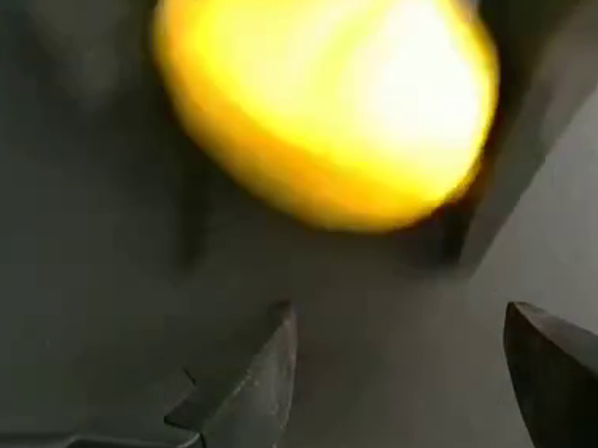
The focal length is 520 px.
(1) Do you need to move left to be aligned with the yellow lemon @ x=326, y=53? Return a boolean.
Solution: True
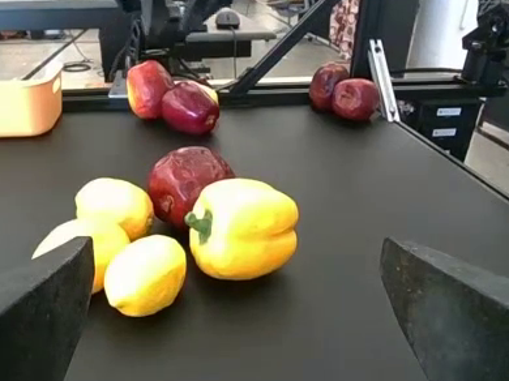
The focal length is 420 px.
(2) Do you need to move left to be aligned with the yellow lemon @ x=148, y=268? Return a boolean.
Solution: True
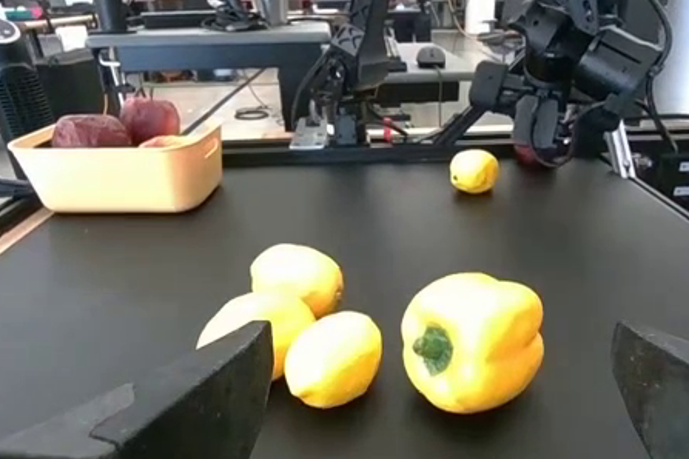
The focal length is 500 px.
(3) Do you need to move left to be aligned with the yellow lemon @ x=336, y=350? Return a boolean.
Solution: True
